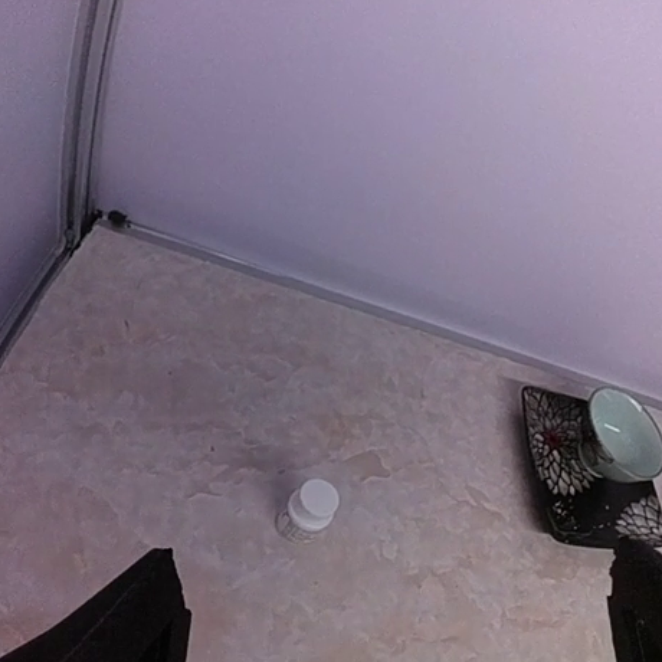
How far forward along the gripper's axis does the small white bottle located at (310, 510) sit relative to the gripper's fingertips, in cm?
roughly 17 centimeters
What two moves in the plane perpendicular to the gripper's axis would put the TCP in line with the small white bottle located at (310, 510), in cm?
5 centimeters left and 16 centimeters down
